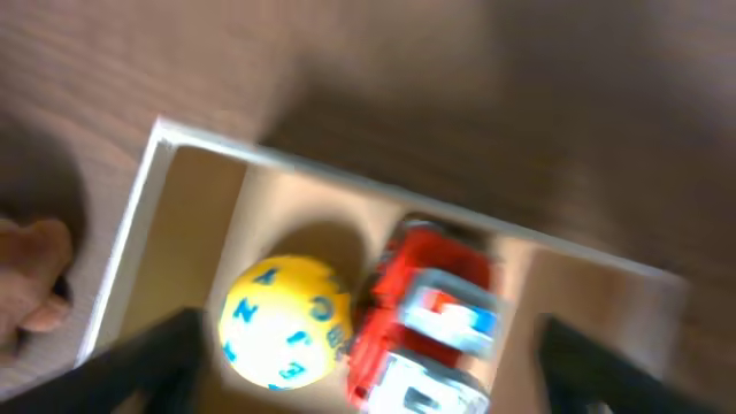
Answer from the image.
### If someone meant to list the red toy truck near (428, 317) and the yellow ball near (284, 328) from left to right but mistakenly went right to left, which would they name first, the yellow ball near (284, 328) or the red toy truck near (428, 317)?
the red toy truck

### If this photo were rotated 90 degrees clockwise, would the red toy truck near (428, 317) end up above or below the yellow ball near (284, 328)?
below

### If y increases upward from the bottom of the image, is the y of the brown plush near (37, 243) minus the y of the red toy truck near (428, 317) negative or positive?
positive

